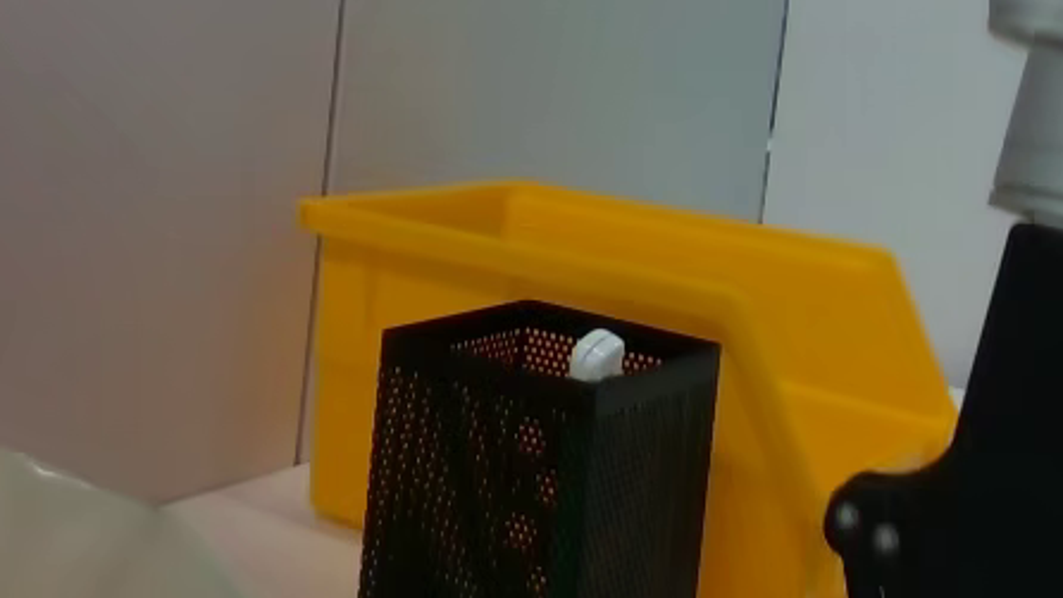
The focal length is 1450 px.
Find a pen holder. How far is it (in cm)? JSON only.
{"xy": [530, 515], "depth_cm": 37.6}
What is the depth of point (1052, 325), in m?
0.30
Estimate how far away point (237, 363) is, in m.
0.57
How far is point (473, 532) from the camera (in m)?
0.39
